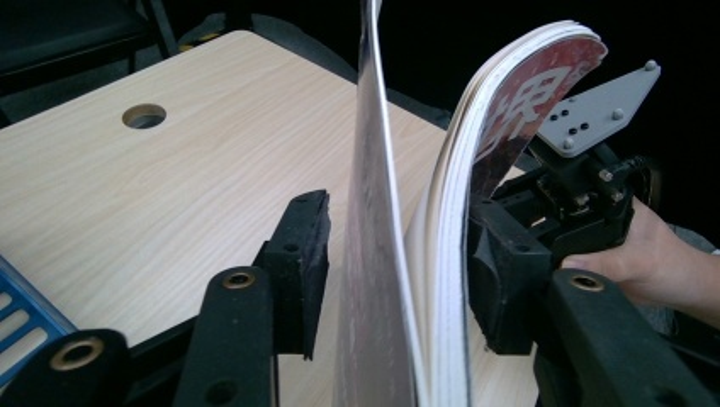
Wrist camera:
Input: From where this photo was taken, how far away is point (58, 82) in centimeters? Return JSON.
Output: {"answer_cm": 138.1}
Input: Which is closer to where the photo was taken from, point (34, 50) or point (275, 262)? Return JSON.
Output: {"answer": "point (275, 262)"}
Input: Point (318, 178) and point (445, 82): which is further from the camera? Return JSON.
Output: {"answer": "point (445, 82)"}
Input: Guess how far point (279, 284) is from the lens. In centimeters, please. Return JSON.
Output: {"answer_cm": 7.6}
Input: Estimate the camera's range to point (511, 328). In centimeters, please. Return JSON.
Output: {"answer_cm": 7.8}
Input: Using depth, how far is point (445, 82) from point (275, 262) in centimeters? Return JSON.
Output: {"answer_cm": 137.6}
